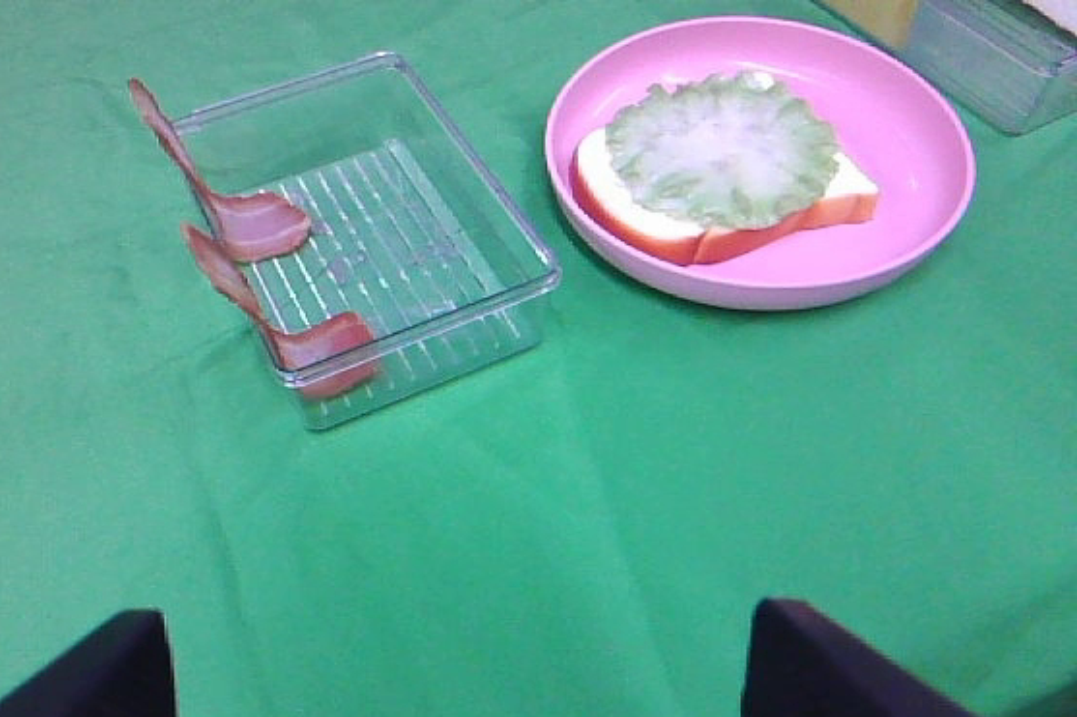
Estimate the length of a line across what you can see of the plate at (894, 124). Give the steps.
True size ≈ 20.7 cm
Opposite edges: (546, 150), (973, 177)
Size in pixels = √((973 − 546)² + (177 − 150)²) = 428 px
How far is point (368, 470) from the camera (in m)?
0.415
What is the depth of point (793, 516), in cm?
39.3
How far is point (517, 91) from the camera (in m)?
0.567
